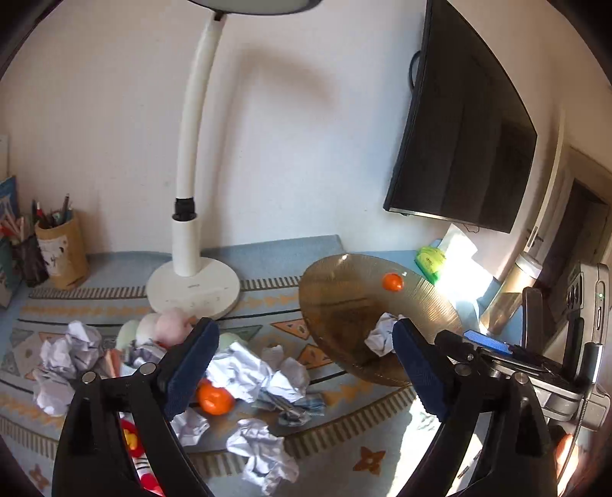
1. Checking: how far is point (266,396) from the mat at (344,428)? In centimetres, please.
~9.6 cm
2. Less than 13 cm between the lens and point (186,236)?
No
